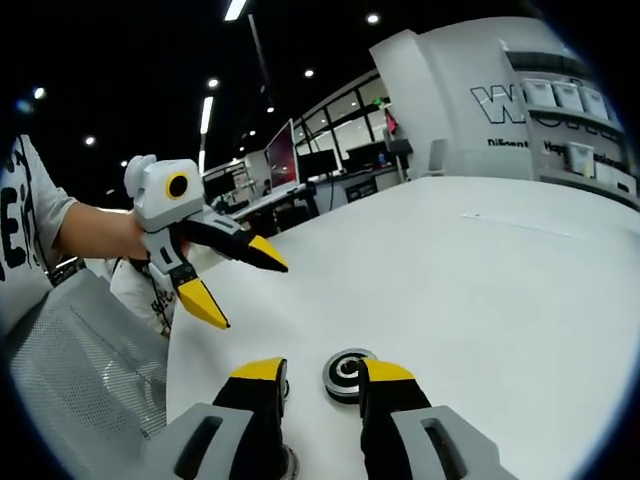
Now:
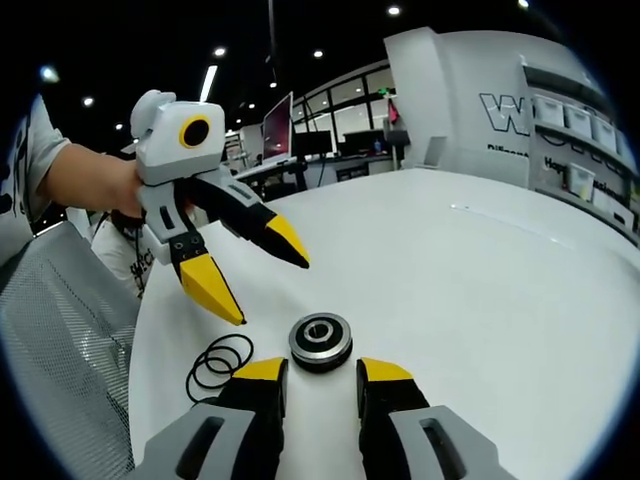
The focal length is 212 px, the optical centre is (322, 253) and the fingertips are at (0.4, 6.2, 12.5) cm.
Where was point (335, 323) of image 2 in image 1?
[362, 356]
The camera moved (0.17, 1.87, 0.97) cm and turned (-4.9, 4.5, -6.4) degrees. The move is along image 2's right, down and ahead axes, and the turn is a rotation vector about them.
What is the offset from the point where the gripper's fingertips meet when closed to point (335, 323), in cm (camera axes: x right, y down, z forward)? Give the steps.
Match in image 1: (362, 356)
Lens distortion: too large to triangulate
Depth ≈ 13.7 cm
Right of the camera ≈ 0.9 cm
Down from the camera ≈ 4.7 cm
From the fingertips = (right, down, depth) - fingertips = (0.9, 4.7, 13.7) - (0.4, 6.2, 12.5) = (0.5, -1.5, 1.2) cm
Between the fingers? maybe
